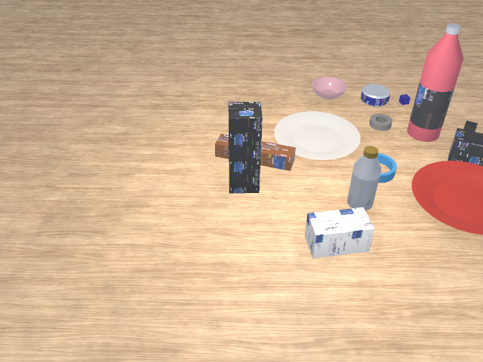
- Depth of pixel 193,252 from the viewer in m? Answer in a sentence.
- From the viewpoint of this photo, pixel 193,252 is 1.06 m away.
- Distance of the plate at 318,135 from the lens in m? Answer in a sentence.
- The distance from the camera to the plate at 318,135 is 1.39 m.
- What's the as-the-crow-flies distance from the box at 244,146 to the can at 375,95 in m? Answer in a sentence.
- A straight line from the box at 244,146 to the can at 375,95 would be 0.58 m long.
